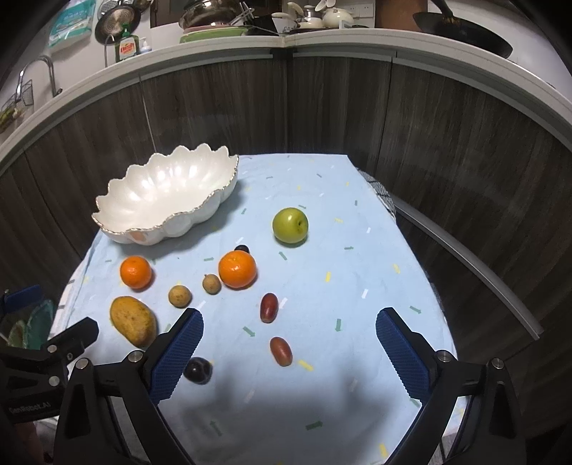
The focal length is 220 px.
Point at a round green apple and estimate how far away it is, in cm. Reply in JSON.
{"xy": [290, 221], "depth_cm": 27.9}
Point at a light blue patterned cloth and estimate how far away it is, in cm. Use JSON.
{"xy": [340, 406], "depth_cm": 15.6}
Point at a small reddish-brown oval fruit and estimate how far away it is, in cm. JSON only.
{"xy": [281, 351], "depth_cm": 19.0}
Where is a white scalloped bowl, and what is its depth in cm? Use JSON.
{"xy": [169, 194], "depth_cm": 39.7}
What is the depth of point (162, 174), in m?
0.412
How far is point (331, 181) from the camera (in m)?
0.420
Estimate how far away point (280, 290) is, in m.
0.253
